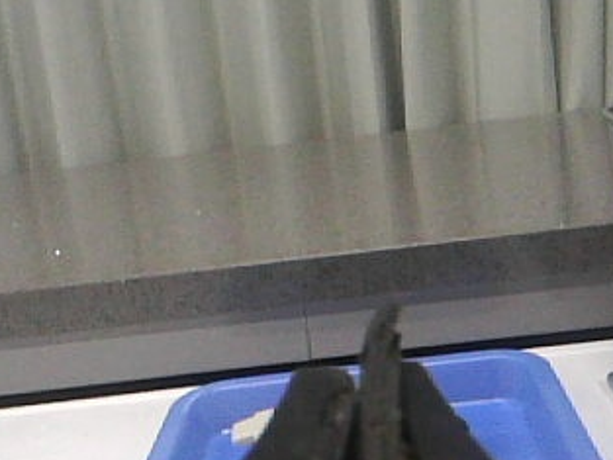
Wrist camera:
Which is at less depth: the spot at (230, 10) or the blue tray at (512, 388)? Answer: blue tray at (512, 388)
